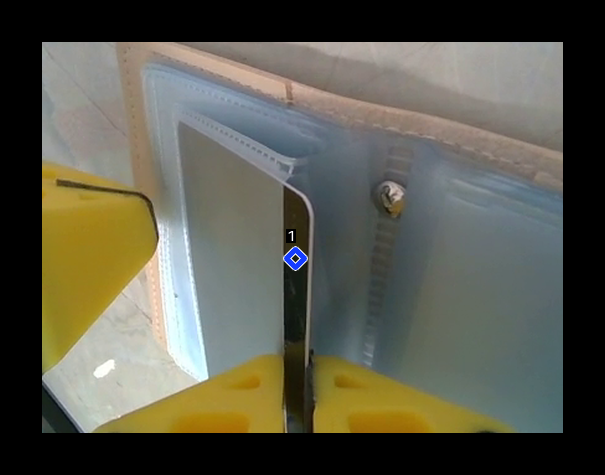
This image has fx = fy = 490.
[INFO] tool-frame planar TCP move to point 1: left 0.001 meters, up 0.025 meters
